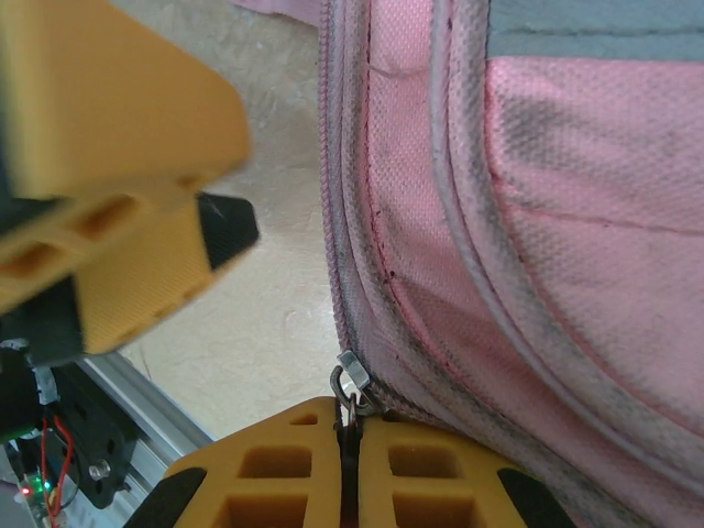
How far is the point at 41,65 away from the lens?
5.3cm

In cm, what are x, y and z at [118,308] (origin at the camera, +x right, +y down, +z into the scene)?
(-7.0, 1.4, 13.1)

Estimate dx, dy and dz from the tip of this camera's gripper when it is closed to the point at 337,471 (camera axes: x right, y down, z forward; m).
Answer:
(-0.002, -0.003, -0.031)

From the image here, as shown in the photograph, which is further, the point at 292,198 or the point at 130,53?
the point at 292,198

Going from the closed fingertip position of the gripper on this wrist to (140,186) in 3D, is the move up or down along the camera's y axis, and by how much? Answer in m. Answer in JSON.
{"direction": "up", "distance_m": 0.044}

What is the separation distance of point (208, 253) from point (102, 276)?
0.032 meters

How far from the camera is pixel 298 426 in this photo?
0.076 metres

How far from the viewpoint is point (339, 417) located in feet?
0.265

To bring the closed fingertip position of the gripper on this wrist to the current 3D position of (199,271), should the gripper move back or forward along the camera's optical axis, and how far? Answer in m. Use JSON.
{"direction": "forward", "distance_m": 0.043}

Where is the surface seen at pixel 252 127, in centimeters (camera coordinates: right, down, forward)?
(-4.6, -6.4, 20.6)

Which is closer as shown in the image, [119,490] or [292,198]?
[292,198]

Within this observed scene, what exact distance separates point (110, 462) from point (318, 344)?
180 millimetres

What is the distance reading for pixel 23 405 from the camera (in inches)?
11.04

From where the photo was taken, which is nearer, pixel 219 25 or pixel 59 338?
pixel 59 338

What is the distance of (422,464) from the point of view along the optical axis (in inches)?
2.85

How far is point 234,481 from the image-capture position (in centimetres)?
6.0

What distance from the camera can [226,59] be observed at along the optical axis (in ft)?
0.687

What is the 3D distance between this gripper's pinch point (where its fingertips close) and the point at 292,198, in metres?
0.126

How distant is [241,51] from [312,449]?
0.193 m

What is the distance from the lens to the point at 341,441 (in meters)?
0.073

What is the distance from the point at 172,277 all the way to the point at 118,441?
0.193 meters

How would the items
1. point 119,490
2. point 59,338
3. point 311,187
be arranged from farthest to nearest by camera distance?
1. point 119,490
2. point 311,187
3. point 59,338

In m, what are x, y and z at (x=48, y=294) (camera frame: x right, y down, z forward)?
(-0.090, 0.010, 0.128)

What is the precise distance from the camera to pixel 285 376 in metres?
0.212

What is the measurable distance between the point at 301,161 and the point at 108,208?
13.9 cm

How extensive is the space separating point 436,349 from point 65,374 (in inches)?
11.80

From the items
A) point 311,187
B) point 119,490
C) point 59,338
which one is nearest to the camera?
point 59,338
